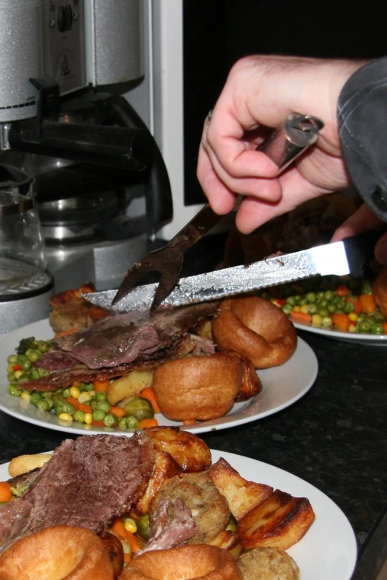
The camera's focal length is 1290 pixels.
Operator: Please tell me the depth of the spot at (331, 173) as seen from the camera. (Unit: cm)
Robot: 91.0 cm.
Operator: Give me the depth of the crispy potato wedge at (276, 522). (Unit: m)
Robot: 0.823 m.
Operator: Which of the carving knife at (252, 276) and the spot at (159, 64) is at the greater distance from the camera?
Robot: The spot at (159, 64).
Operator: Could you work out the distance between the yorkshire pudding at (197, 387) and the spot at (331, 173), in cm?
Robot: 19.4 cm.
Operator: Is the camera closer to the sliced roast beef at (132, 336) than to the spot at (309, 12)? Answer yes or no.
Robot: Yes.
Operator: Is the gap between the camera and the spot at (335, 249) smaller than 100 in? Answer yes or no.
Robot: Yes.
